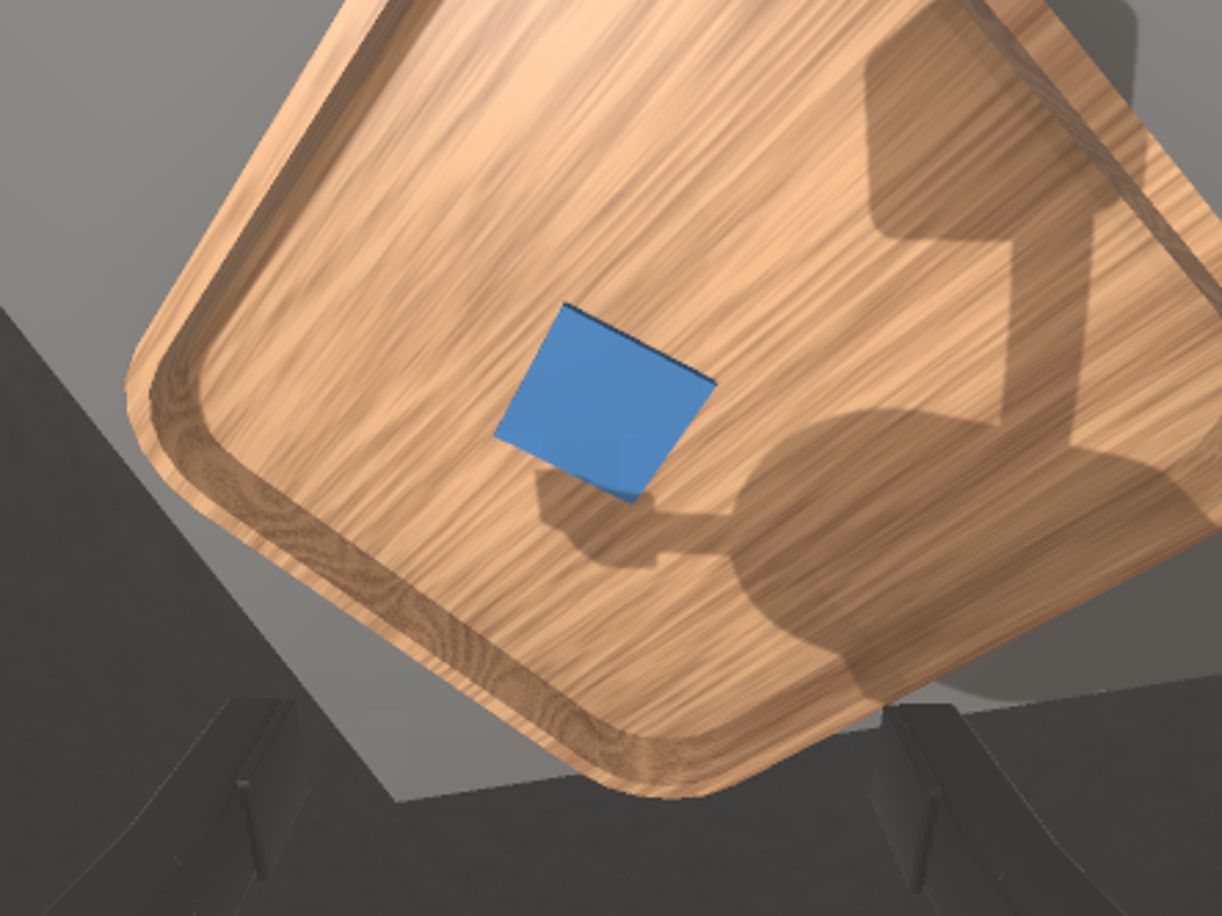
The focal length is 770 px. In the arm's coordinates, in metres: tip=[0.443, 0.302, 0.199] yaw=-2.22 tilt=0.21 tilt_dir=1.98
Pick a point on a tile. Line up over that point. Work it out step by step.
Tile: at (602, 404)
Where the gripper would land: (631, 406)
Gap right in the picture ≈ -0.009 m
Gap up in the picture ≈ 0.001 m
Picture right, in the arm's axes = (cos(yaw), sin(yaw)) = (cos(-2.22), sin(-2.22)) = (-0.605, -0.797)
Picture up, in the arm's axes = (-sin(yaw), cos(yaw)) = (0.797, -0.605)
Move = gap right × picture right + gap up × picture up = -0.009 × (-0.605, -0.797) + 0.001 × (0.797, -0.605) = (0.006, 0.007) m
New position = tip + move = (0.443, 0.302) + (0.006, 0.007) = (0.449, 0.309) m
Distance to move = √(0.006² + 0.007²) = 0.009 m
Lined up to begin with (within 0.02 m)? 0.009 < 0.02, so yes
